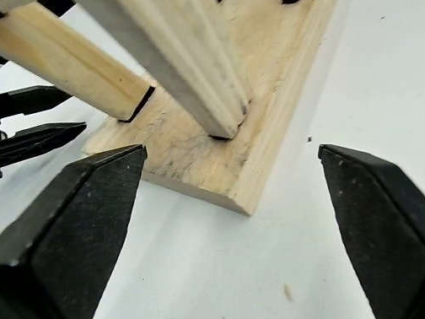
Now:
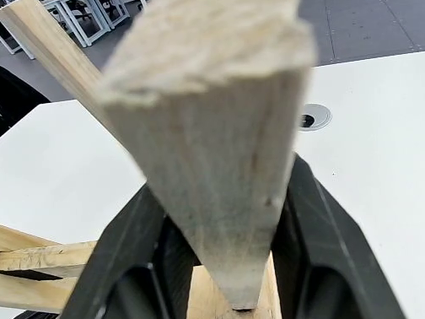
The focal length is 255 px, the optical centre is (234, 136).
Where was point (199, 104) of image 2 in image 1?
moved
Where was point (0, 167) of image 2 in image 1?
hidden
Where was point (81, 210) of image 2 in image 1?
hidden
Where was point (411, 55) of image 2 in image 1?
out of view
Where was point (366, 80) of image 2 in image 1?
out of view
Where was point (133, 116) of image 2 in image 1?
moved
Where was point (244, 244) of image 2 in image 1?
moved
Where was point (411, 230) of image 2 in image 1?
out of view
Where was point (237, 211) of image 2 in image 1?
moved
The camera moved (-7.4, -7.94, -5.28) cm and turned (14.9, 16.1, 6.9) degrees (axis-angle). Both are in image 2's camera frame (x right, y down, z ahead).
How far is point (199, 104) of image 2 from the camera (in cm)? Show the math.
Match in image 1: it moved, so can't triangulate
Depth by eye ≈ 4.1 cm
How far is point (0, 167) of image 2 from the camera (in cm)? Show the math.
Match in image 1: hidden, so can't triangulate
Depth by eye ≈ 49.9 cm
